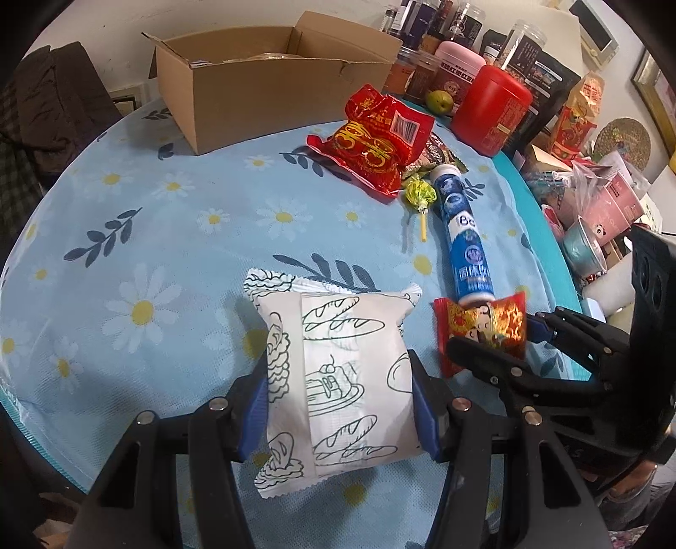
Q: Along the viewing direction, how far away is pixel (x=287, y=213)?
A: Roughly 17 centimeters
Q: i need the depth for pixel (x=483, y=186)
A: Roughly 28 centimeters
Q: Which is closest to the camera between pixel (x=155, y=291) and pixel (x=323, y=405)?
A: Pixel (x=323, y=405)
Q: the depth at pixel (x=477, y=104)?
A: Roughly 29 centimeters
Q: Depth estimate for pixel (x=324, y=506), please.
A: Roughly 9 centimeters
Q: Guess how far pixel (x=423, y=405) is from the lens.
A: Roughly 8 centimeters
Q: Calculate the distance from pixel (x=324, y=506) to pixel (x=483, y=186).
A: Roughly 35 centimeters
